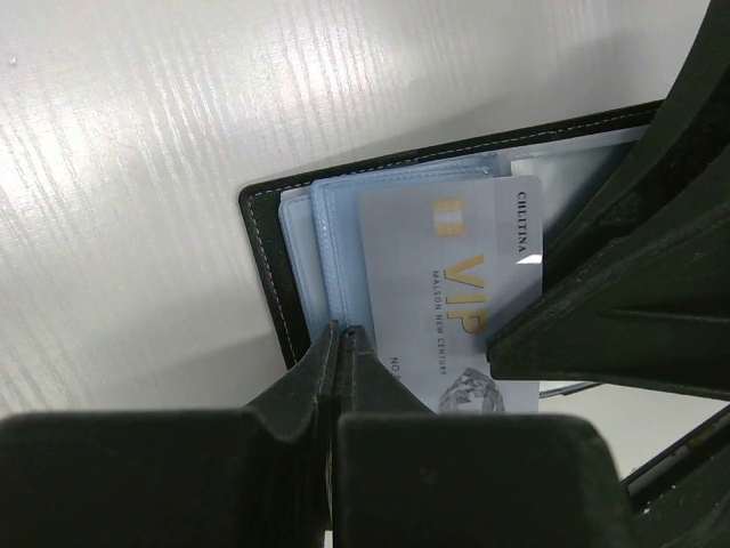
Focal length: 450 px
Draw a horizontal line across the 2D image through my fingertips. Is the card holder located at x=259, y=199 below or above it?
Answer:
In the 2D image, the card holder located at x=259, y=199 is above the fingertips.
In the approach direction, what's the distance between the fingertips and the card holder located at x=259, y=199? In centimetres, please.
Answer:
2.8 centimetres.
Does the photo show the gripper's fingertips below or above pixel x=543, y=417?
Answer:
The gripper's fingertips appear above pixel x=543, y=417 in the photo.
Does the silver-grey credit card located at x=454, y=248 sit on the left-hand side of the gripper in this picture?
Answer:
No.
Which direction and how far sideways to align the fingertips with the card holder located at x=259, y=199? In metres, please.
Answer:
I'd say 0.028 metres to the left.
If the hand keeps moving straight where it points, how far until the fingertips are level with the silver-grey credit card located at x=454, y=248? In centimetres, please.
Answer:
I'd say 0.9 centimetres.
